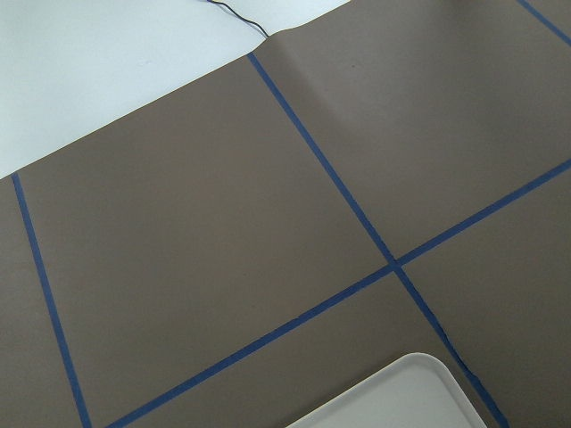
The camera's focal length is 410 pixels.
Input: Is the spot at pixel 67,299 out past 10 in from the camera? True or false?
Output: True
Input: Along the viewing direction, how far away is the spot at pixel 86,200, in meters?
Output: 0.587
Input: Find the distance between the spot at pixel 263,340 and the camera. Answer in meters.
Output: 0.484
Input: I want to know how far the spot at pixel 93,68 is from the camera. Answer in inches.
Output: 32.5
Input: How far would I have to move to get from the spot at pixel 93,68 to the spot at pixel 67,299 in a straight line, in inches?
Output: 20.0
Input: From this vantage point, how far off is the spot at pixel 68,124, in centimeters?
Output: 77.5
